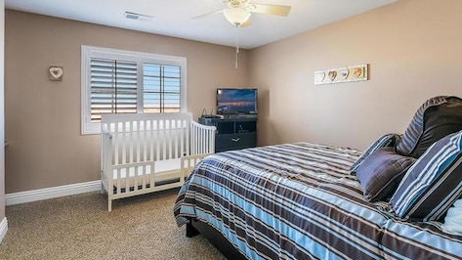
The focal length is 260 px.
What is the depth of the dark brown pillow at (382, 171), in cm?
133.4
